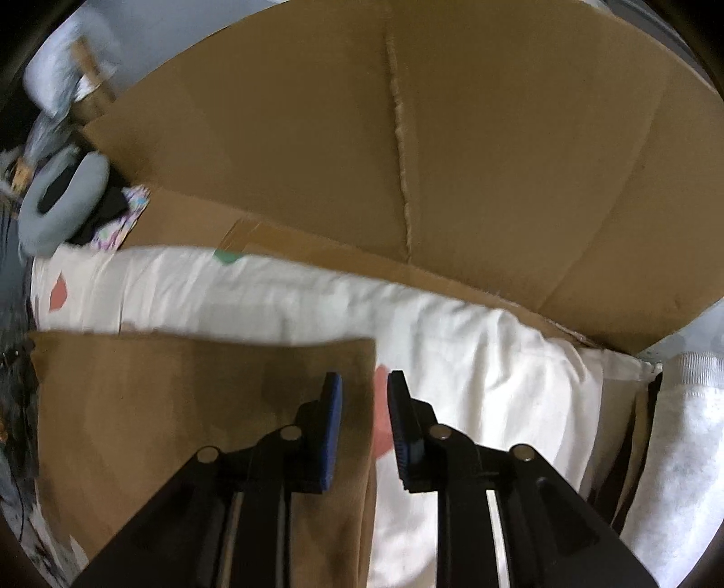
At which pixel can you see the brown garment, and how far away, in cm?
[181, 407], 18.3 cm

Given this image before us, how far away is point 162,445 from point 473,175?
0.308 metres

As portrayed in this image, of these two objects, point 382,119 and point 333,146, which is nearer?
point 382,119

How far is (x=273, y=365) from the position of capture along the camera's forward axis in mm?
185

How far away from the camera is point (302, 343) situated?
0.204 metres

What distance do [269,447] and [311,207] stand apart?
0.217m

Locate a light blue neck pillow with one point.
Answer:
[45, 204]

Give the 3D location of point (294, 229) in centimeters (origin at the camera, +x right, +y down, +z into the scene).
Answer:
(-7.4, -7.9, 28.1)

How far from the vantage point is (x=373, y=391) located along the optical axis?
0.169m

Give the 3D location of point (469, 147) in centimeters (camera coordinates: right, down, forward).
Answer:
(5.5, -8.2, 12.2)

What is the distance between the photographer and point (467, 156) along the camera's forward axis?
5.05 inches

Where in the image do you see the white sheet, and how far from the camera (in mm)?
[475,362], 175 mm

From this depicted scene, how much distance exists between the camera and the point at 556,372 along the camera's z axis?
15.8 centimetres

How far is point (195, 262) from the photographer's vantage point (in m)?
0.263

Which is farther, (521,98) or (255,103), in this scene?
(255,103)

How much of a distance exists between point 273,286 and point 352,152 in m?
0.129

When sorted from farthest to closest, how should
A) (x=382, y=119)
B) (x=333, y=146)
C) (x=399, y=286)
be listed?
(x=399, y=286), (x=333, y=146), (x=382, y=119)

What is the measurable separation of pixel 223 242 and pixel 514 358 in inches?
12.35

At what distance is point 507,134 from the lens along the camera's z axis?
10.3cm

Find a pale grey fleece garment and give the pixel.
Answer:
(679,430)

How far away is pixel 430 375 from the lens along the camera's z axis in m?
0.177
